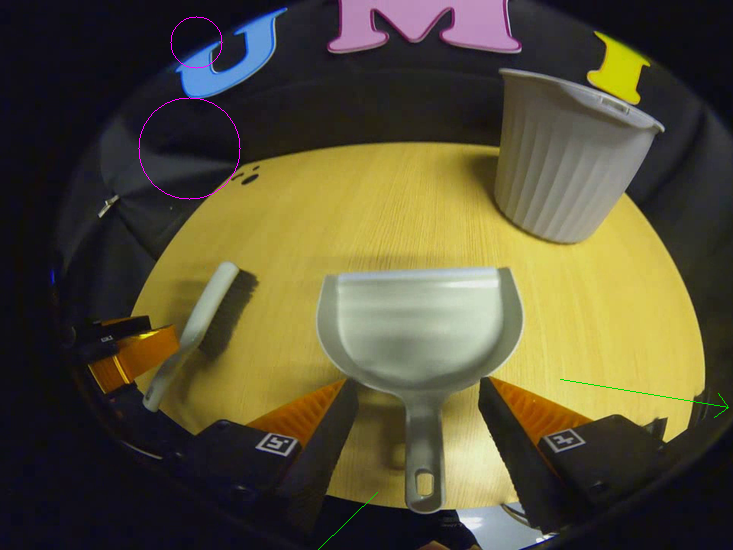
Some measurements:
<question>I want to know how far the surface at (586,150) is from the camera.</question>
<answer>125 mm</answer>
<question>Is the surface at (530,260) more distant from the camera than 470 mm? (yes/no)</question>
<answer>No</answer>
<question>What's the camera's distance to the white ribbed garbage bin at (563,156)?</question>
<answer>151 mm</answer>
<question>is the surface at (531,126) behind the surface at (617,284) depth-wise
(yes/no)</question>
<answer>No</answer>
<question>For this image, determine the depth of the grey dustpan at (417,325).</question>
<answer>213 mm</answer>
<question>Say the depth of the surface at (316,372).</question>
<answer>211 mm</answer>
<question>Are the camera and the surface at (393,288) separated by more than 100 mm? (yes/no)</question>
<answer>Yes</answer>
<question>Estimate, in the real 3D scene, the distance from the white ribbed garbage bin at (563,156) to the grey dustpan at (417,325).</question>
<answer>240 mm</answer>
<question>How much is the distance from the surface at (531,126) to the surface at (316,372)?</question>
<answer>345 mm</answer>
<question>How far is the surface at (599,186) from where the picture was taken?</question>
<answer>145 mm</answer>
